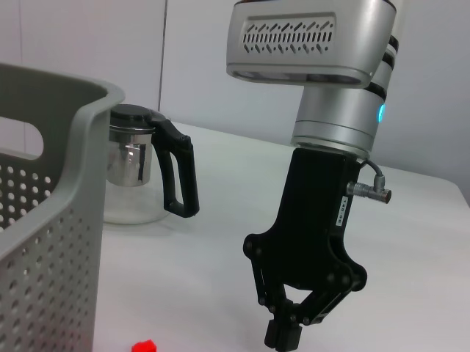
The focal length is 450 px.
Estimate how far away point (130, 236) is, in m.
0.492
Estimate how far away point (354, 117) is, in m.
0.284
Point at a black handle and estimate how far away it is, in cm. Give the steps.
Pixel: (169, 141)
Opposite edges: (167, 120), (186, 217)
Size in the image = sqrt((186 - 167)^2 + (217 - 120)^2) = 99 px
True size: about 11.1 cm
Depth = focal length * true size / size in the image = 450 * 11.1 / 99 = 50.5 cm
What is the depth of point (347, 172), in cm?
28.7
